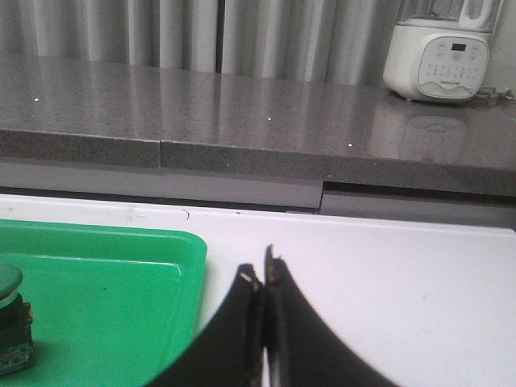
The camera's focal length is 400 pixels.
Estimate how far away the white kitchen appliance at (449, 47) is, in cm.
85.8
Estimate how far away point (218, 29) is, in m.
1.021
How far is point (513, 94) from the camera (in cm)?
102.5
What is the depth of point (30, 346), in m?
0.291
